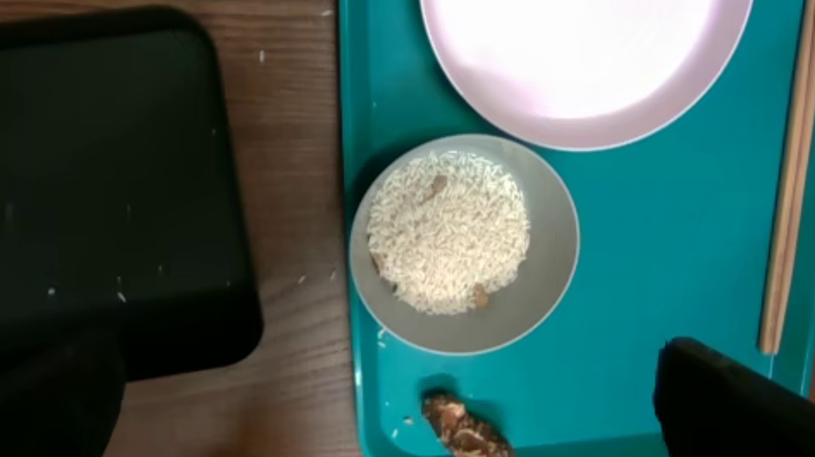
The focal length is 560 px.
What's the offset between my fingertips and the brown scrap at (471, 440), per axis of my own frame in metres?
Right 0.050 m; down 0.232 m; forward 0.160 m.
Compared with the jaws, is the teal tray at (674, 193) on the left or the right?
Right.
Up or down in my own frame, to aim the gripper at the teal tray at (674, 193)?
Down.
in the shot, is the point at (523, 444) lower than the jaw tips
Yes.
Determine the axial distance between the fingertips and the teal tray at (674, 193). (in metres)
~0.232 m.
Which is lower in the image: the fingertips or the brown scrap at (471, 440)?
The brown scrap at (471, 440).
